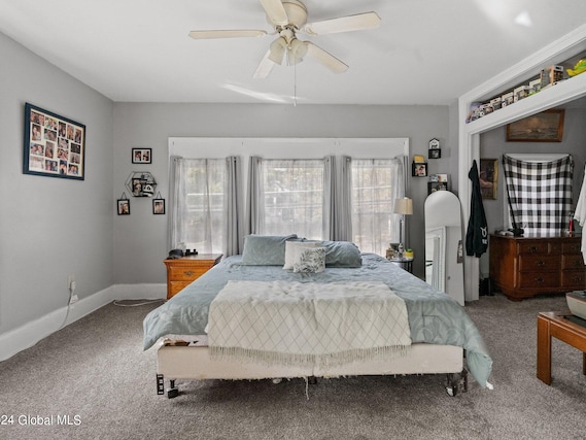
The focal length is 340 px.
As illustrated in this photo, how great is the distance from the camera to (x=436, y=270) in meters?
4.17

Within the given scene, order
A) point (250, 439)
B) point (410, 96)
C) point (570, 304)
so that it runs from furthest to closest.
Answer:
point (410, 96)
point (570, 304)
point (250, 439)

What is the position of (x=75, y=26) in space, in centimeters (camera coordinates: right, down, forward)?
(-168, -150, 270)

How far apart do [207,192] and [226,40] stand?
6.93 feet

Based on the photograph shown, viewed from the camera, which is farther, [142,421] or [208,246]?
[208,246]

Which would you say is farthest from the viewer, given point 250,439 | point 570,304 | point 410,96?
point 410,96

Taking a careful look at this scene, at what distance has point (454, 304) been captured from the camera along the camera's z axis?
7.35ft

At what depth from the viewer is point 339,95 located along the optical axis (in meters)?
4.22

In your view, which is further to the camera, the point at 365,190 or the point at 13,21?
the point at 365,190

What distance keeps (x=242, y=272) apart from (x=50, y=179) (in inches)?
83.6

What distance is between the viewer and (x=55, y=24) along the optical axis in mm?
2690

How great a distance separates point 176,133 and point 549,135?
204 inches

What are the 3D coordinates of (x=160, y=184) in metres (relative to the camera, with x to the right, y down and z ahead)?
(-1.77, -0.47, 4.61)

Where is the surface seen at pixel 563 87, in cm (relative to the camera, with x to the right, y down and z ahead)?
(227, -111, 277)

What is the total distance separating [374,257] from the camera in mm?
4001

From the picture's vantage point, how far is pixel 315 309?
7.23ft

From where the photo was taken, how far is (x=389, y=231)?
4.61 metres

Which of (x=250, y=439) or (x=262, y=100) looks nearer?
(x=250, y=439)

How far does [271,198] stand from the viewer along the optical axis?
4.58 metres

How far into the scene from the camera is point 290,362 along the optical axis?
215cm

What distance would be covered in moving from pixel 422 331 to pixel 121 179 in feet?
13.6

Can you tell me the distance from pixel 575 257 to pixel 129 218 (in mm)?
5940

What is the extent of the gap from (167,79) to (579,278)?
5.71 m
